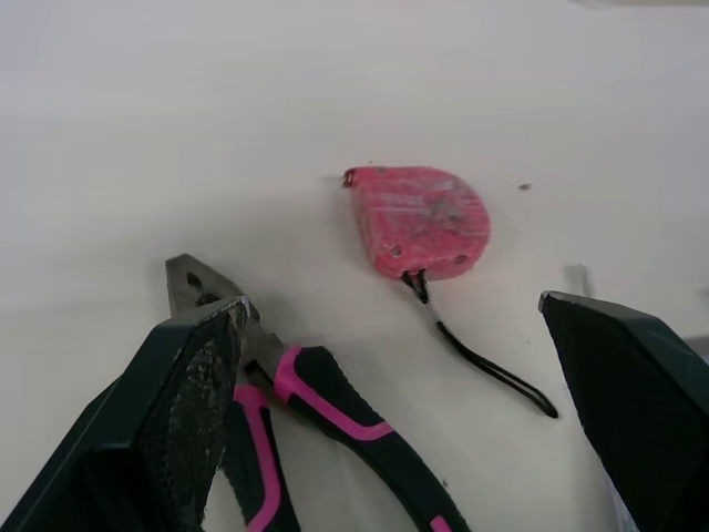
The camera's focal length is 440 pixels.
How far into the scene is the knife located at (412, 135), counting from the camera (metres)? no knife visible
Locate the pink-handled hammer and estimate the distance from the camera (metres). not visible
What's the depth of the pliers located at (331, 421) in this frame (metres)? 0.135
